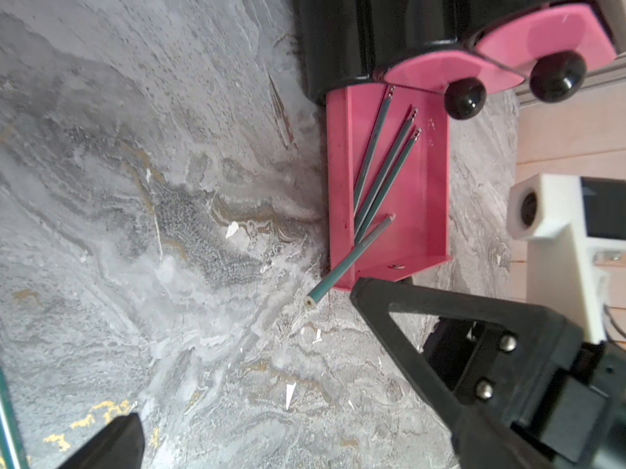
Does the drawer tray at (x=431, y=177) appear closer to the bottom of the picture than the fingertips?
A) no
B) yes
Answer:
A) no
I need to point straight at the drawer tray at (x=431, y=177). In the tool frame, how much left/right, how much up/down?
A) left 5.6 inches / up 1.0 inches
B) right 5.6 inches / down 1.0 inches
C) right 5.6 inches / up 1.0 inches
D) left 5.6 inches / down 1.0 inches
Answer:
B) right 5.6 inches / down 1.0 inches
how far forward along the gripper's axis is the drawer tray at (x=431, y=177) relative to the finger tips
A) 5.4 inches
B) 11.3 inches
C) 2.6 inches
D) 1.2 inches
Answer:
B) 11.3 inches
